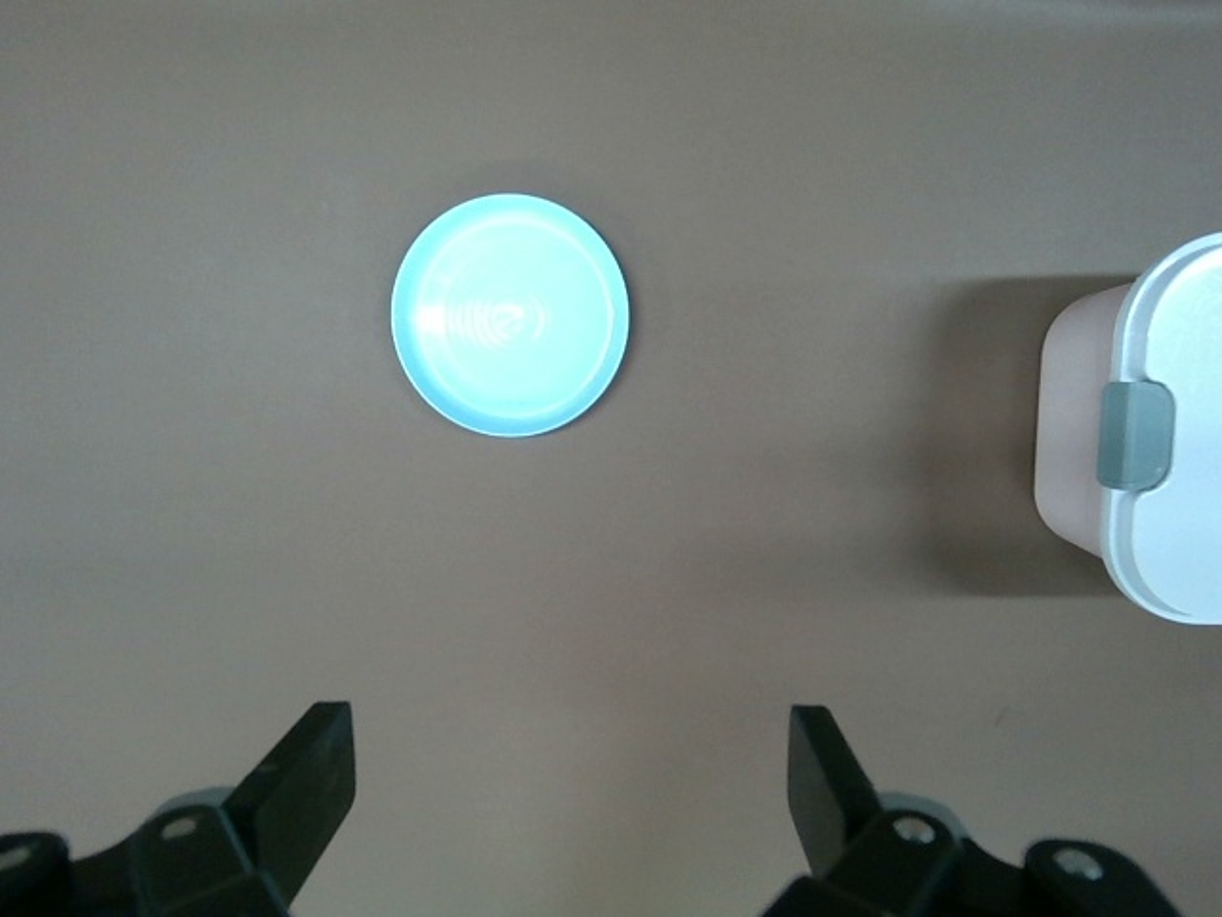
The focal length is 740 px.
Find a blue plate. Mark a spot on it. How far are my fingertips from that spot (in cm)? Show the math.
Where the fingertips would meet: at (570, 746), depth ≈ 16.4 cm
Blue plate: at (510, 295), depth ≈ 58.7 cm
Forward = object depth − fingertip depth = 58.7 − 16.4 = 42.3 cm
Right of the fingertips ≈ -7.4 cm
Down from the fingertips ≈ -19.8 cm
Distance = √(forward² + right² + down²) = √(42.3² + (-7.4)² + (-19.8)²) = 47.3 cm
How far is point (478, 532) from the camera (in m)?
0.614
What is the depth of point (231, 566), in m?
0.622
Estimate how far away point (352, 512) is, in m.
0.614
